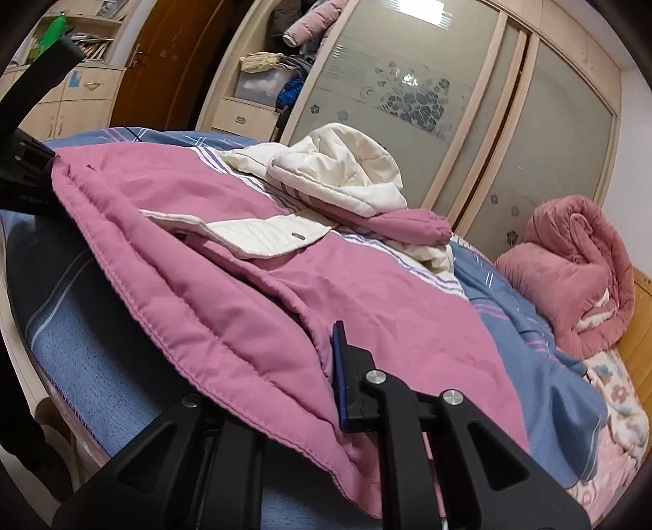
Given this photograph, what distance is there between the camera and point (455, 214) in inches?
43.06

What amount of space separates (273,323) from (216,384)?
3.0 cm

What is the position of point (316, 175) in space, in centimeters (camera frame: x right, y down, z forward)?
(-0.7, -12.4, 33.1)

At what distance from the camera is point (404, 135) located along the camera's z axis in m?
1.010

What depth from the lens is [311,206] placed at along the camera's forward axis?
35.6 cm

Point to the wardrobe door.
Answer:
[441,8]

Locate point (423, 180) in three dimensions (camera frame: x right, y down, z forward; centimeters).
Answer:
(47.4, -40.1, 106.6)

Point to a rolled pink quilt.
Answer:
(571, 273)

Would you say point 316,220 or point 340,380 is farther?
point 316,220

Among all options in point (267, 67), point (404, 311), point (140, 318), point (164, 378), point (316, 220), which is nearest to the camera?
point (140, 318)

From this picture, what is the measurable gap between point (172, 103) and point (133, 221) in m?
2.402

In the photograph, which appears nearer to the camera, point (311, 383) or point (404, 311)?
point (311, 383)

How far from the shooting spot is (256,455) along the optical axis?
0.051 metres

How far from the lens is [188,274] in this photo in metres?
0.083

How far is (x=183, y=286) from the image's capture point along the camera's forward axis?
0.266 ft

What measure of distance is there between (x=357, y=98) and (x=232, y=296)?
4.032 feet

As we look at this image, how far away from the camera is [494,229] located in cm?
103.9

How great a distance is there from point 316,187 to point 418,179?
927 mm

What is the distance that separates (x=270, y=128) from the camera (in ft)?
3.903
